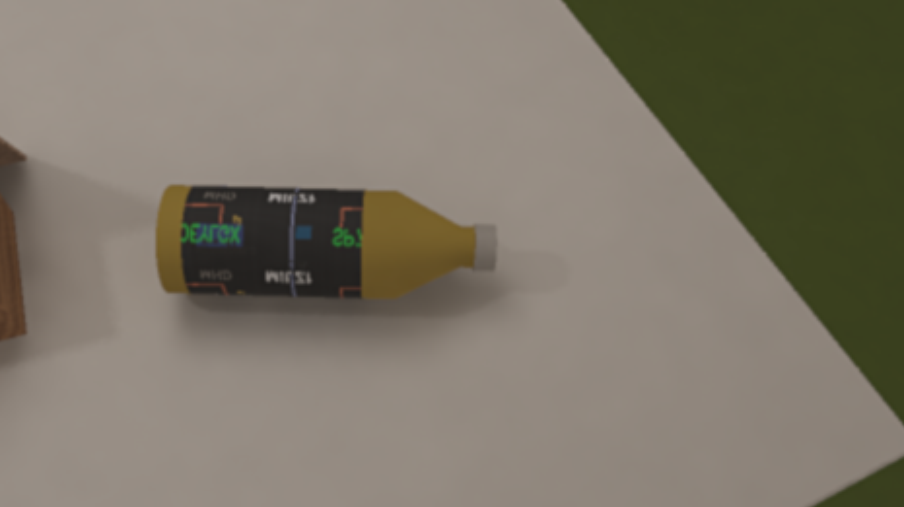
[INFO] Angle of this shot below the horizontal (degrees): 59
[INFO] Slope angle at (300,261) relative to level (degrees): 50
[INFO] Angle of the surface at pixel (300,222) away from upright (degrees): 80
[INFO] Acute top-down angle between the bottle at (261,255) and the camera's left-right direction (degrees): 1
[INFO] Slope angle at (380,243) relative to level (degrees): 30
